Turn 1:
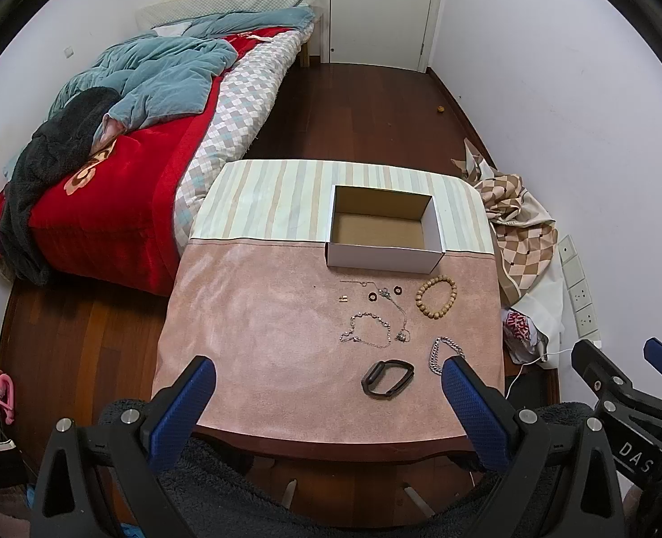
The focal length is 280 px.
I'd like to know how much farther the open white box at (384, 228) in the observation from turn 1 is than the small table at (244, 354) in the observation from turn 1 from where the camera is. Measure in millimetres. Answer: 116 mm
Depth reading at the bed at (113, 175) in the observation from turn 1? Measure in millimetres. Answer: 495 mm
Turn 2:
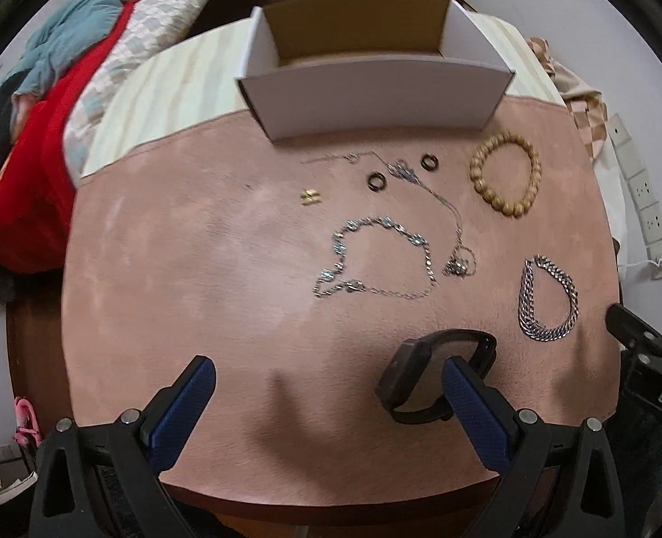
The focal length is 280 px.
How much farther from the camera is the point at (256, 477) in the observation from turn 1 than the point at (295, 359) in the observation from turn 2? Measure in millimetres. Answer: 463 mm
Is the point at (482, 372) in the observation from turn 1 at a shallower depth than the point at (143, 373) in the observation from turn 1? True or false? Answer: true
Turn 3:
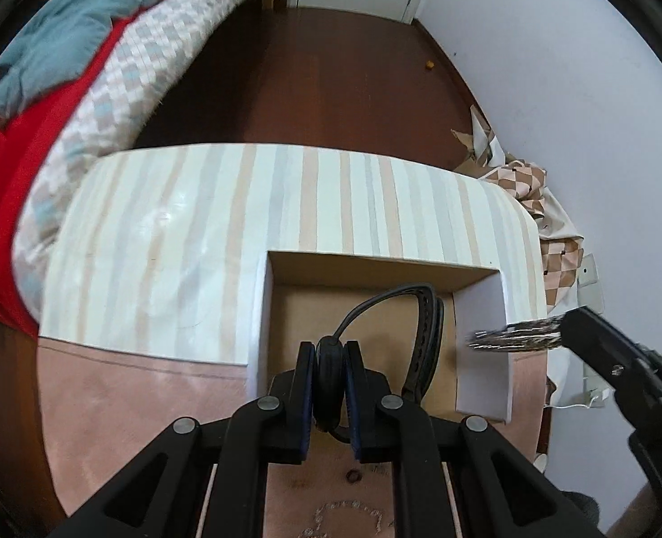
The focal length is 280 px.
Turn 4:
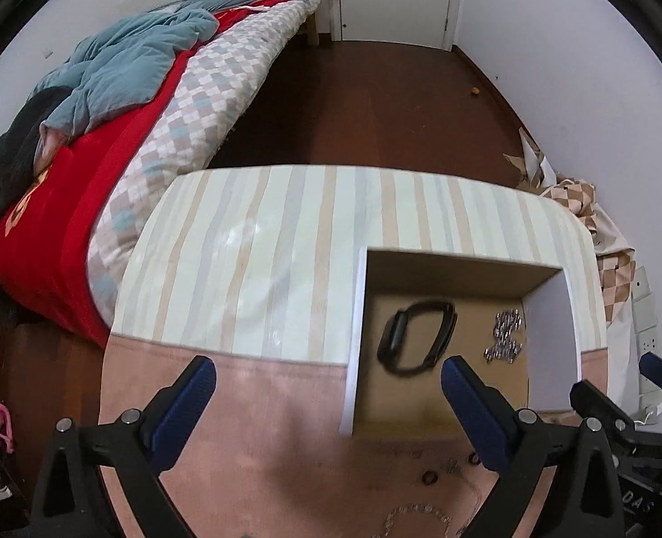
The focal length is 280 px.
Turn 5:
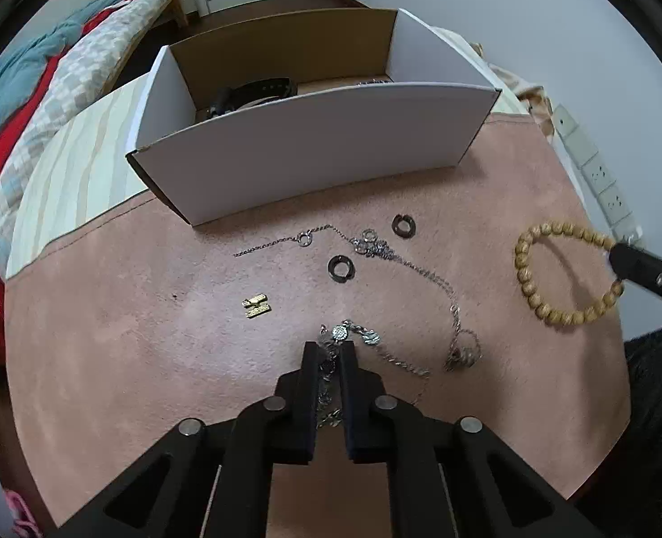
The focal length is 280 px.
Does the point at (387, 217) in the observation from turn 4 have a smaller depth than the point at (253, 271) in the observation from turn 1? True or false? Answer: true
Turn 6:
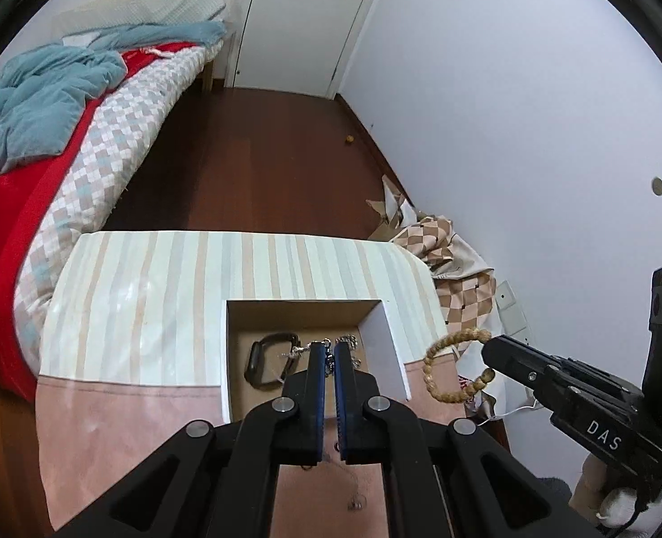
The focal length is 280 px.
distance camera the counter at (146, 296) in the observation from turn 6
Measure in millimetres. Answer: 293 mm
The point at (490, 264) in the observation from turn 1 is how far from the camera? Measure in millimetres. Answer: 475 mm
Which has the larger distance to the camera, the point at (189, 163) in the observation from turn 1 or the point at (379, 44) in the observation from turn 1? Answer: the point at (379, 44) in the observation from turn 1
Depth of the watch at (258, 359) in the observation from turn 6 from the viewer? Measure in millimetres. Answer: 271 mm
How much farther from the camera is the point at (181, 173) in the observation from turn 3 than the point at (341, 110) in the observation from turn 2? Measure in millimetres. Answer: 73 mm
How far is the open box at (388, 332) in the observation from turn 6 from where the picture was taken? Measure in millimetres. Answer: 297 mm
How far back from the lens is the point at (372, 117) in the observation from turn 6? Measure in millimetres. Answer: 1606 mm
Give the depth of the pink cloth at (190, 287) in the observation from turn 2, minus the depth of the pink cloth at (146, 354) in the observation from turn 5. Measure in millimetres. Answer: 59 mm
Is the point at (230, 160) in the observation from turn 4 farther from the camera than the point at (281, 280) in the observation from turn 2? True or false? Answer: true
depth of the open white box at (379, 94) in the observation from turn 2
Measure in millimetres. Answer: 158 mm
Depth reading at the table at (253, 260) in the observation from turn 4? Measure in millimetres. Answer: 264 mm
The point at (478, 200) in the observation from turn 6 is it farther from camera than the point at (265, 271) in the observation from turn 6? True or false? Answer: true
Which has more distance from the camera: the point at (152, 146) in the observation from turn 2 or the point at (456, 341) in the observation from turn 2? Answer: the point at (152, 146) in the observation from turn 2
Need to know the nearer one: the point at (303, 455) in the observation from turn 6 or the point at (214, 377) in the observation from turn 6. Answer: the point at (303, 455) in the observation from turn 6
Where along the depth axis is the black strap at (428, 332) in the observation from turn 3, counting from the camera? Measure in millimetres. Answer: 111 mm
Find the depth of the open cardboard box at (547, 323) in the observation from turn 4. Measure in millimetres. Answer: 185 mm
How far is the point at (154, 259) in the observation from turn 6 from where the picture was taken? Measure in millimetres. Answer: 326 mm
